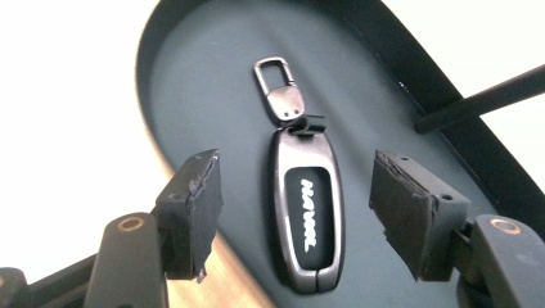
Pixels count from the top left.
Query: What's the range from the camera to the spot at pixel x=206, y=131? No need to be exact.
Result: 6 inches.
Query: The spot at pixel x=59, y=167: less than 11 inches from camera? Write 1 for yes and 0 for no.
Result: 1
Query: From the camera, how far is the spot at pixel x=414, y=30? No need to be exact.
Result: 8 inches.
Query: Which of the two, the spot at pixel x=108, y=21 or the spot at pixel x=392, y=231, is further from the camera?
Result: The spot at pixel x=108, y=21.
